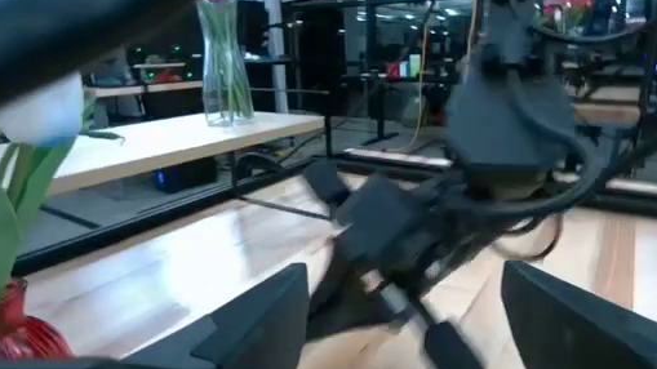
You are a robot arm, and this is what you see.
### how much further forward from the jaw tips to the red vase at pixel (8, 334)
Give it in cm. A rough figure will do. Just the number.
10

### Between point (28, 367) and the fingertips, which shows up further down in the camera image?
point (28, 367)

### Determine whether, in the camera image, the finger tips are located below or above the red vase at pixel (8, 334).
above

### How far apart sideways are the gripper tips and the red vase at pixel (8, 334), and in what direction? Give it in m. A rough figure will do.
left: 0.21

